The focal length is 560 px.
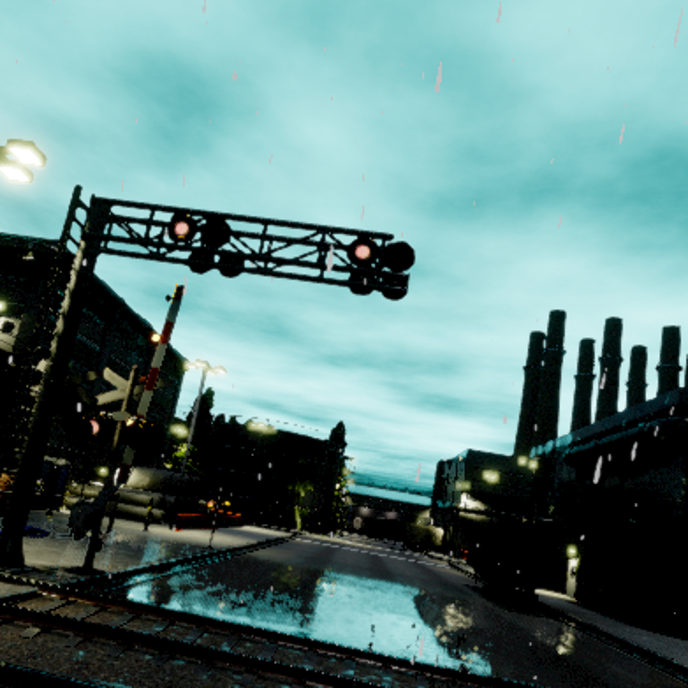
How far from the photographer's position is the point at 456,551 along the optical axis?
74813 mm

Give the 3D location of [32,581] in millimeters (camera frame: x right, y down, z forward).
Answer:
(-6004, 4589, 10094)

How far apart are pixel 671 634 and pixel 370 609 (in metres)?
15.2

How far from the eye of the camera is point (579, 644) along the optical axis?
17631 mm

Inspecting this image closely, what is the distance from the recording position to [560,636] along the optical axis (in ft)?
61.8

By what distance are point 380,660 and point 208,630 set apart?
3.25 metres

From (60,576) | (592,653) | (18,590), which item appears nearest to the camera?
(18,590)

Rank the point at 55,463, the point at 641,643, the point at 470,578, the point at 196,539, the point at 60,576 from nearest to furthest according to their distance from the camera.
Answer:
1. the point at 60,576
2. the point at 641,643
3. the point at 196,539
4. the point at 55,463
5. the point at 470,578

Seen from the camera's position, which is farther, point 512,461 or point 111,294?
point 512,461

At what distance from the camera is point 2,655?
22.8ft

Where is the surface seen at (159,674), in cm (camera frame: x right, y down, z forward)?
(-256, 458, 719)

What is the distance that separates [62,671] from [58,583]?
4.65 metres

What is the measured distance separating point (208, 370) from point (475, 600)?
19785 mm

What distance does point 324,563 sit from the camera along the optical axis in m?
30.3

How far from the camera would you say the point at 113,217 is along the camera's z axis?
14360 mm

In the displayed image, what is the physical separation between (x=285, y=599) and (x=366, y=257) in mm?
10258

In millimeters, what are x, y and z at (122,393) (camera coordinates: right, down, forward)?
(-5721, 1319, 14133)

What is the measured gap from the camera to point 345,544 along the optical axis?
5915 centimetres

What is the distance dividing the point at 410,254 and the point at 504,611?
58.4 ft

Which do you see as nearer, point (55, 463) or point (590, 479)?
point (55, 463)

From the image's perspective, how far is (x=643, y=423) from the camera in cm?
2767

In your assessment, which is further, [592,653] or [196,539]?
[196,539]

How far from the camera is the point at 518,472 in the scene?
78217 mm
